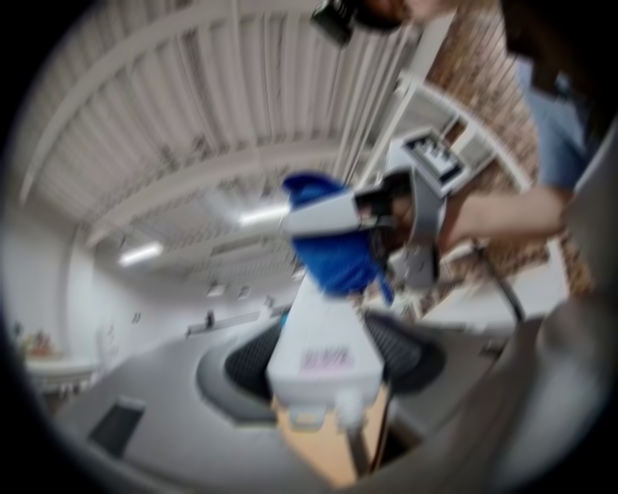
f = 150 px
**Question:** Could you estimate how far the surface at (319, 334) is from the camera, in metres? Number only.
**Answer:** 0.08

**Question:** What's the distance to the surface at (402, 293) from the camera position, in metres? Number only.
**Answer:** 1.32

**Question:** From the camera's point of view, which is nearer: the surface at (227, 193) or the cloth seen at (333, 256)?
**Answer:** cloth seen at (333, 256)

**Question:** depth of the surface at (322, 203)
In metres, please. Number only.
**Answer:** 0.12

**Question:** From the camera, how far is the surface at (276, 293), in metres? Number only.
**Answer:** 4.06

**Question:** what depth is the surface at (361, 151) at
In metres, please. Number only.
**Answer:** 1.74

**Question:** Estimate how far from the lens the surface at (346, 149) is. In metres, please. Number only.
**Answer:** 1.72

